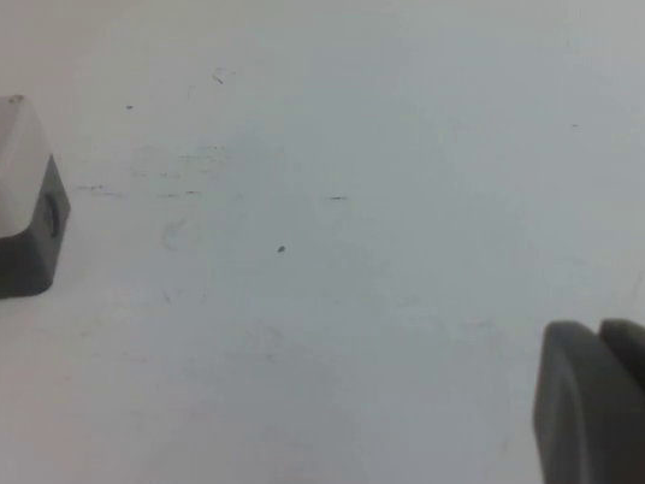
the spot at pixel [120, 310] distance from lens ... 32.9 centimetres
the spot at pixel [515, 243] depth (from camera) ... 34.7 centimetres
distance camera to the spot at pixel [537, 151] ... 40.6 centimetres
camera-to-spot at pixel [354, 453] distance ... 26.4 centimetres
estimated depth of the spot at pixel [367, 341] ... 30.5 centimetres
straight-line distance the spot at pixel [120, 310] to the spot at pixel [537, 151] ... 23.8 centimetres
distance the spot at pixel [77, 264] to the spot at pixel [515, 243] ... 21.2 centimetres
